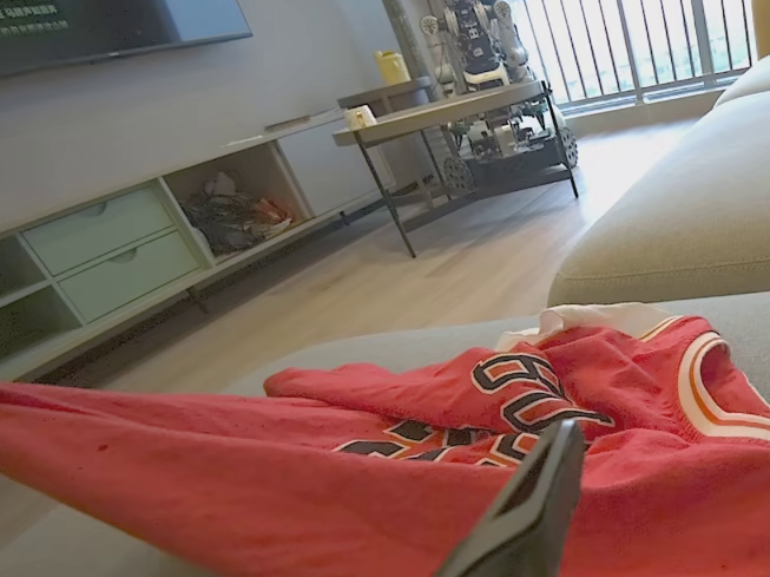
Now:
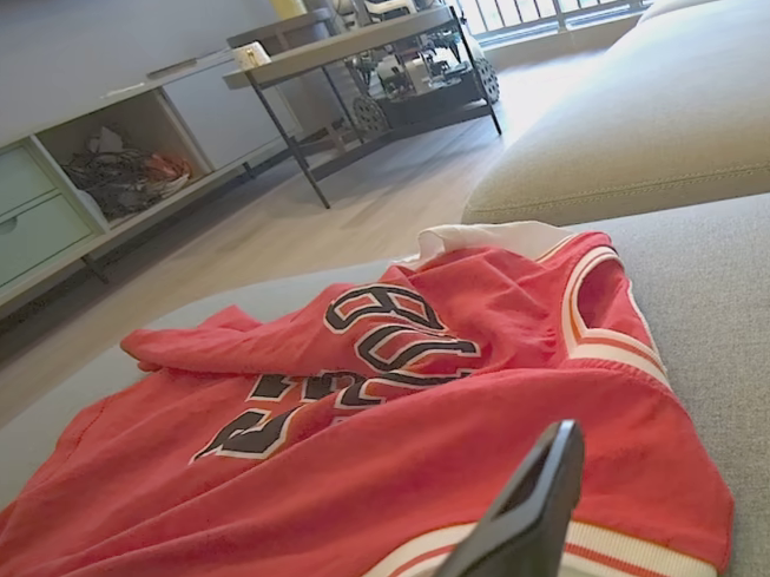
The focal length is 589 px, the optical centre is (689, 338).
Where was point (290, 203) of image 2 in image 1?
[380, 250]
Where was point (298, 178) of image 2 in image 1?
[389, 228]
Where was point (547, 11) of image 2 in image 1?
[627, 85]
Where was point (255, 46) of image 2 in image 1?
[364, 109]
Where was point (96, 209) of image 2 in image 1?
[205, 245]
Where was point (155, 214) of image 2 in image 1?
[257, 253]
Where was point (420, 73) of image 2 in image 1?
[507, 138]
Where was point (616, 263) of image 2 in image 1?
[724, 351]
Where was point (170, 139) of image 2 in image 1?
[278, 187]
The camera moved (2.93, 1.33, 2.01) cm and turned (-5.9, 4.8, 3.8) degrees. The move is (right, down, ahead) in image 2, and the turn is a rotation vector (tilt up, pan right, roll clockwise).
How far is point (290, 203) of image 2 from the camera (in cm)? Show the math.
Same point in image 1: (380, 250)
Lens distortion: small
Corrected for the turn = (380, 250) rotated by (5.9, -4.8, -3.8) degrees = (299, 205)
Parallax in x = 299 - 290 = 9 px, too small to triangulate
Depth ≈ 220.5 cm
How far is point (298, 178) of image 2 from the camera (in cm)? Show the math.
Same point in image 1: (389, 228)
Lens distortion: small
Corrected for the turn = (389, 228) rotated by (5.9, -4.8, -3.8) degrees = (306, 180)
Parallax in x = 306 - 298 = 8 px, too small to triangulate
Depth ≈ 249.0 cm
